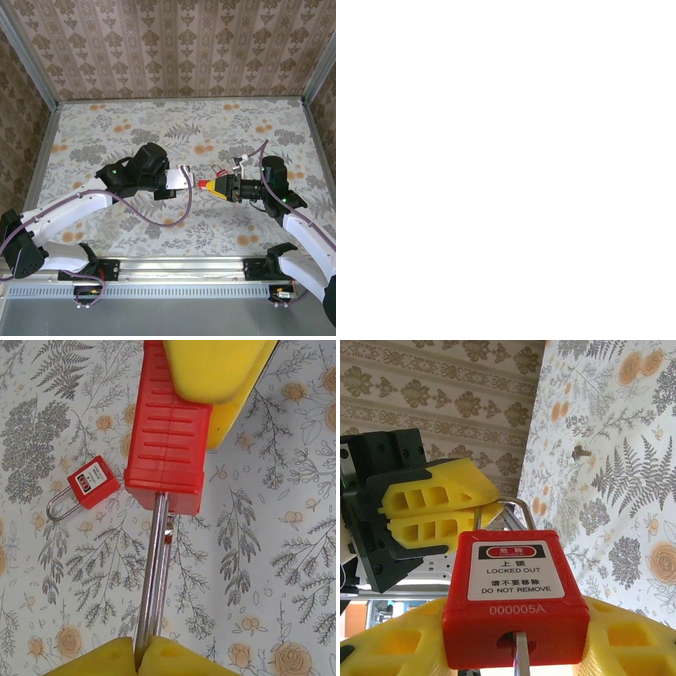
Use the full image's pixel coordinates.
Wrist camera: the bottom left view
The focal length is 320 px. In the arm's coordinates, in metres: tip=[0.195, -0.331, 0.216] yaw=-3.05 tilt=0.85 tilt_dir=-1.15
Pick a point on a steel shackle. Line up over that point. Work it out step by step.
Steel shackle: pixel (153, 579)
Where the gripper would land: (220, 652)
Gap right in the picture ≈ 0.011 m, after correcting for the viewing angle (in raw pixels, the point is left of the landing spot)
Gap up in the picture ≈ 0.019 m
Picture right, in the arm's axes = (cos(yaw), sin(yaw)) = (cos(-3.05), sin(-3.05)) = (-0.996, -0.091)
Picture up, in the arm's axes = (-sin(yaw), cos(yaw)) = (0.091, -0.996)
Move = gap right * picture right + gap up * picture up = 0.011 * (-0.996, -0.091) + 0.019 * (0.091, -0.996) = (-0.009, -0.020) m
Goal = tip + move = (0.195, -0.331) + (-0.009, -0.020) = (0.186, -0.351) m
Length of the move = sqrt((-0.009)^2 + (-0.020)^2) = 0.022 m
Lined up before the move (within 0.02 m)? 0.022 >= 0.02, so no
